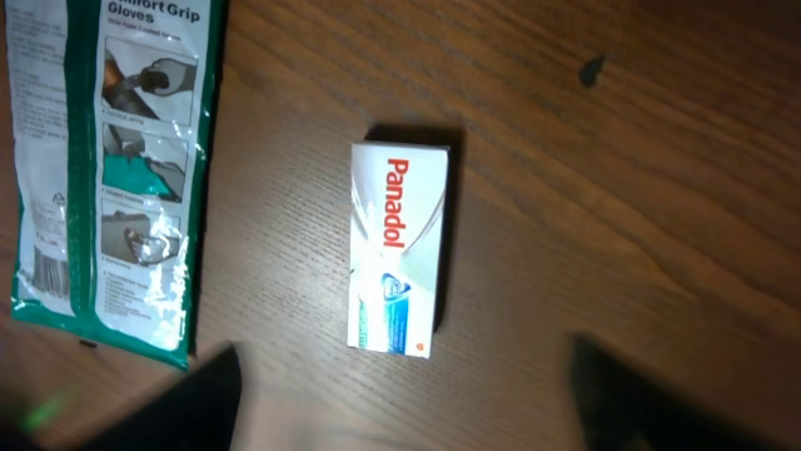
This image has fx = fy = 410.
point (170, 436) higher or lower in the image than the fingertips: lower
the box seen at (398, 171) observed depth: 8.2 inches
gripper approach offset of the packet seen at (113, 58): 6.7 inches
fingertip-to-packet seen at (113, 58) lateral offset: 6.3 inches to the left
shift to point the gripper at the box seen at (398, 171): 0.0 inches to the right, 0.3 inches up
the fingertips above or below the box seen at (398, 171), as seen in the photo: below
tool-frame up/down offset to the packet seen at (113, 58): 2.4 inches up
